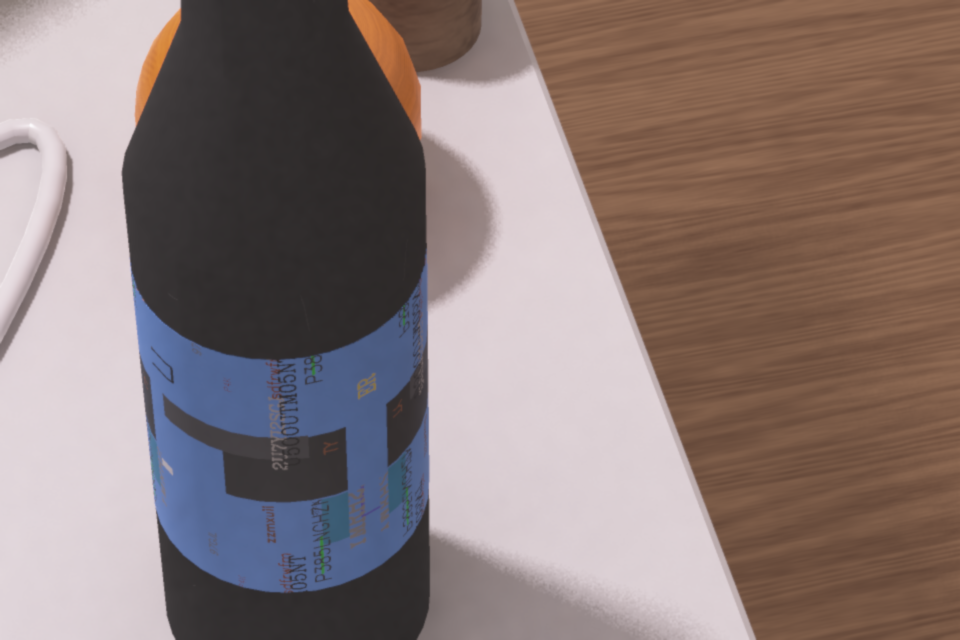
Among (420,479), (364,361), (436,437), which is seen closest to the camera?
(364,361)

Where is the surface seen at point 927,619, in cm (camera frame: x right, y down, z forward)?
(24.7, 16.6, 194.0)

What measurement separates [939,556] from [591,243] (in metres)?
1.14

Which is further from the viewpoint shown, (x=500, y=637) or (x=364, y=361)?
(x=500, y=637)

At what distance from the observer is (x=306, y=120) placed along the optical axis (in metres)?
0.66

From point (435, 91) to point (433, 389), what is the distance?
10.1 cm

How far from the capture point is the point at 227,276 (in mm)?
674

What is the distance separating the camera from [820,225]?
2.14 metres

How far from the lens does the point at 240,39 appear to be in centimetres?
64.6

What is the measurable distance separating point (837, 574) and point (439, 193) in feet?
3.66

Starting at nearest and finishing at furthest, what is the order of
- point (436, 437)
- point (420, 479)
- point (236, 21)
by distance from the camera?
point (236, 21), point (420, 479), point (436, 437)

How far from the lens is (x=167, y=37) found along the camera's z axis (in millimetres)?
838

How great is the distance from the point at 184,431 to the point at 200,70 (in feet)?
0.30

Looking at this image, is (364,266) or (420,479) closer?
(364,266)

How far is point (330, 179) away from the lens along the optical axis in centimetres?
66.6

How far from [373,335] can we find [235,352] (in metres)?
0.03

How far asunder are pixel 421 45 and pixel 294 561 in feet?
0.67

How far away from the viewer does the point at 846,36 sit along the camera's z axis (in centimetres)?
225.1

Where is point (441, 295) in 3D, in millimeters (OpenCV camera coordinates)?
(-9, -6, 857)

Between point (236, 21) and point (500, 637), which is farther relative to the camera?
point (500, 637)

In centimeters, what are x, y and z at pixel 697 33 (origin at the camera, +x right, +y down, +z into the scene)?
(14.0, -18.4, 225.2)

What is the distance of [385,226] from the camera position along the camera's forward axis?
0.68 m

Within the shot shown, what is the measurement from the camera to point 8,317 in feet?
2.77
